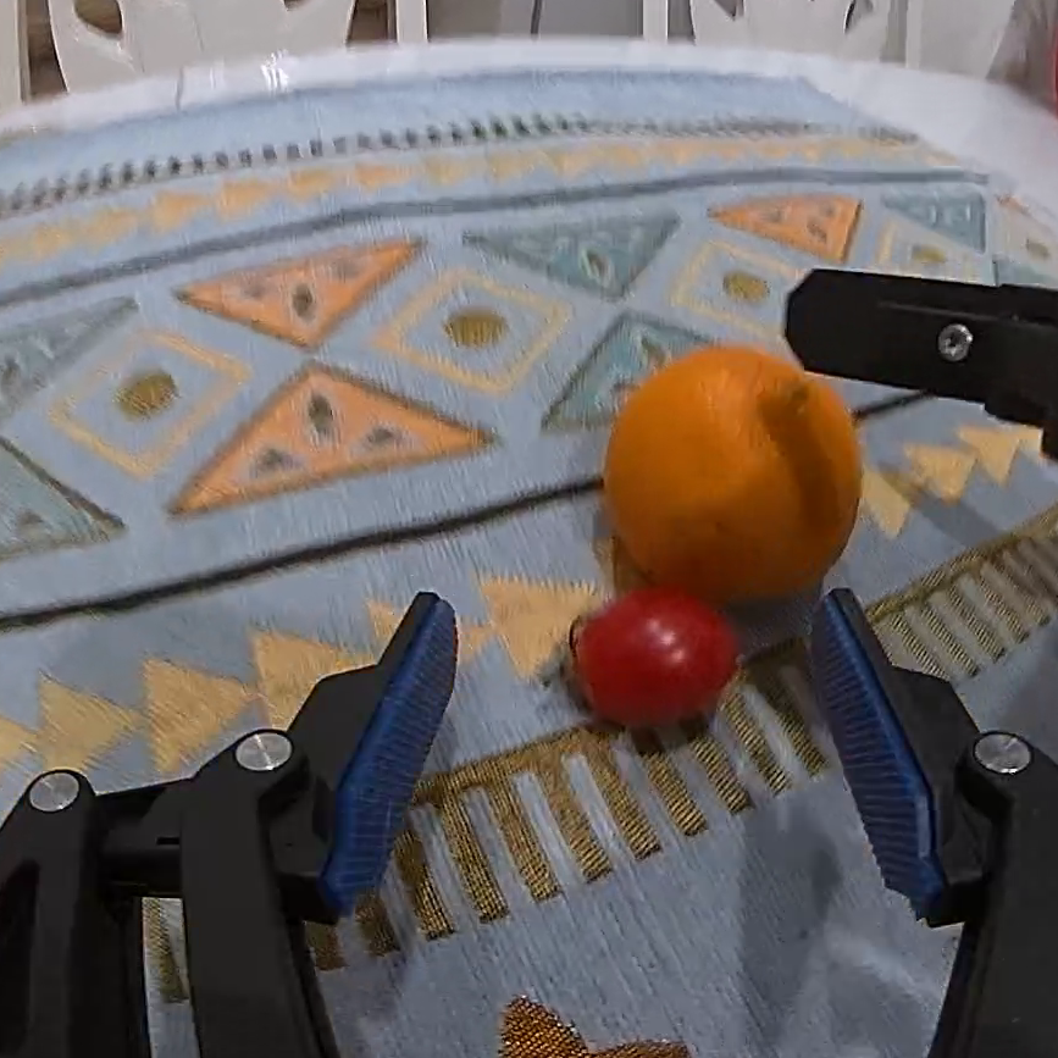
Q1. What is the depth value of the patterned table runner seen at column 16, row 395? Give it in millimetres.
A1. 167 mm

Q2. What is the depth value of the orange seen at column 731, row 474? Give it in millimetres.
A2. 146 mm

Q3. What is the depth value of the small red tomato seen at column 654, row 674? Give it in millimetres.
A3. 136 mm

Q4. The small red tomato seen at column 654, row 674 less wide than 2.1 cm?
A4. no

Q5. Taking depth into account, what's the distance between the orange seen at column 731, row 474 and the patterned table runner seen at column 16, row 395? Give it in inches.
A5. 7.9 in

